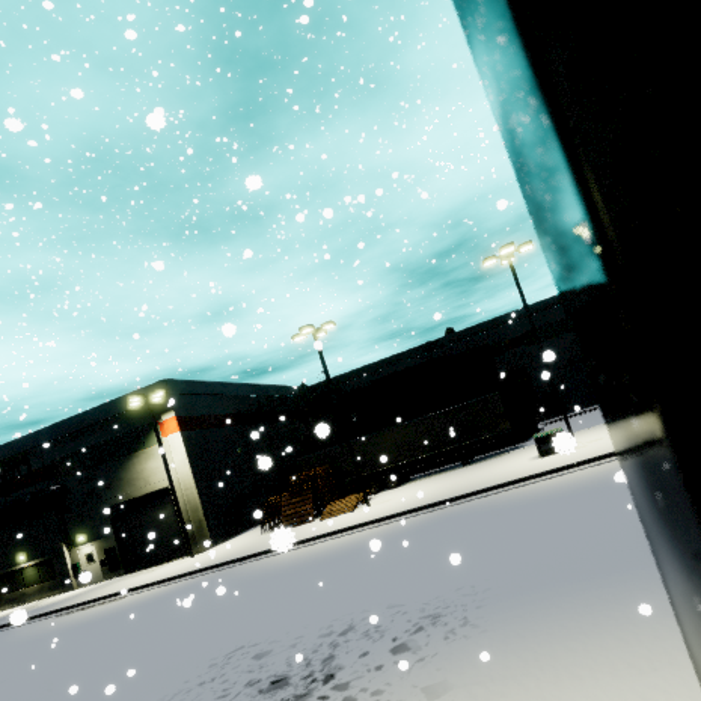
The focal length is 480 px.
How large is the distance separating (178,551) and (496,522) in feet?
78.5

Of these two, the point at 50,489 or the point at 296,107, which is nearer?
the point at 296,107

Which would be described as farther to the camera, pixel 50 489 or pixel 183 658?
pixel 50 489

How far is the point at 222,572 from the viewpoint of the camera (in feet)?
68.2

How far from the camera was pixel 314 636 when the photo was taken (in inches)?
366

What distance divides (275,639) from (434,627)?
399 cm

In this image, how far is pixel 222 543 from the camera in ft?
98.0

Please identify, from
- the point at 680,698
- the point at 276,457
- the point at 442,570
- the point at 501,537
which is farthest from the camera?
the point at 276,457

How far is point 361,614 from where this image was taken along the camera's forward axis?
967cm

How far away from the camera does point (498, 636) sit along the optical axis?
671 centimetres

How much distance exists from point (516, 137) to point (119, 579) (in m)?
34.3

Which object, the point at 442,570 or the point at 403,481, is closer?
the point at 442,570

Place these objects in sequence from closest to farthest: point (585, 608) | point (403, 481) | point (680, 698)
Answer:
point (680, 698) < point (585, 608) < point (403, 481)

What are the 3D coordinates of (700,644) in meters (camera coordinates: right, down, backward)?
(0.24, 0.20, -0.29)

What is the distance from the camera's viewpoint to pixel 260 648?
9.65 meters

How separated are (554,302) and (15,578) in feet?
159

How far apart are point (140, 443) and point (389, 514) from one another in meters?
19.4

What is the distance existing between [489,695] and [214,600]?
12653mm

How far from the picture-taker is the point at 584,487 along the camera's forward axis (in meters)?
14.2

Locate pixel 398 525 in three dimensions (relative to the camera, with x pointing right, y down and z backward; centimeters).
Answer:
(189, 686, -1807)

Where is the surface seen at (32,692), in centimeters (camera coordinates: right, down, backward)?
(-807, 875, -1206)

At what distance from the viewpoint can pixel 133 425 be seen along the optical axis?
105ft

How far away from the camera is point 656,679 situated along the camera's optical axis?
15.2 ft
